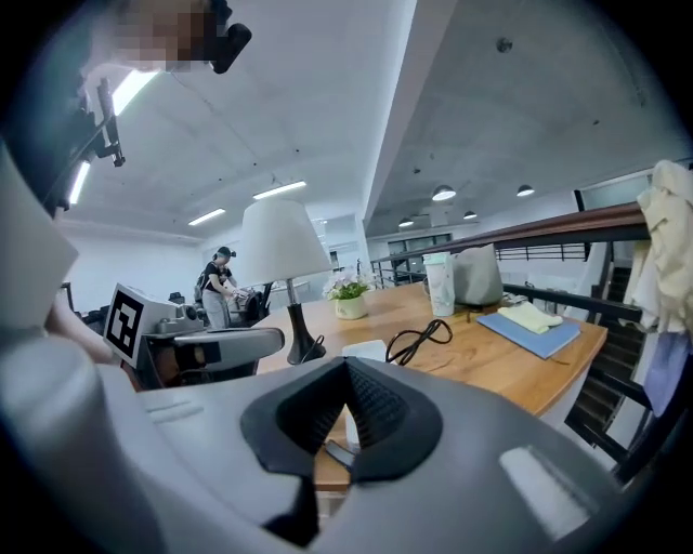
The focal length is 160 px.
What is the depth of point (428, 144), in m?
2.593
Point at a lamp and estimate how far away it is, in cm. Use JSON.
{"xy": [279, 242], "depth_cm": 27.8}
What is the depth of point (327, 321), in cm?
61.4
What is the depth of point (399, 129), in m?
1.155
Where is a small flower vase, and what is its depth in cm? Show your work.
Location: (352, 308)
Edges: (335, 311), (365, 306)
Size in the image = √((365 − 335)² + (311 − 306)²) = 30 px
Real size ≈ 11.4 cm
Distance from the camera = focal length × real size / size in the image = 160 × 11.4 / 30 = 60.8 cm
